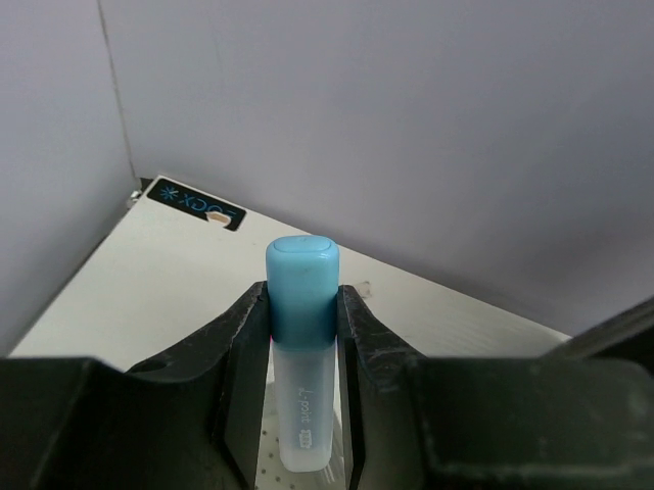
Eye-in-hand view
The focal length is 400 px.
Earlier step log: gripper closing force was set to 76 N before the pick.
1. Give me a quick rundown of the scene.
A black two-finger gripper is holding an upright marker-like item with a blue top and a translucent whitish lower part. Behind it is a white surface with a dark label near one corner, set against plain grey walls. Part of a clear container with dots shows below the held item.
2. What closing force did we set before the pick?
The closing force was set to 76 N.
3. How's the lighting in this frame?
Dim and a bit flat.
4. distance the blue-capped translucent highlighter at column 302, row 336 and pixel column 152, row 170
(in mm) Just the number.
409
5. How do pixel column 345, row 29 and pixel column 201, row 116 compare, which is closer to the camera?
pixel column 345, row 29
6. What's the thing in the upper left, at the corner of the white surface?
It's a dark rectangular sticker with blue lettering, partly torn.
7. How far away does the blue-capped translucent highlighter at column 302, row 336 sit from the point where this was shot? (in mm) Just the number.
136
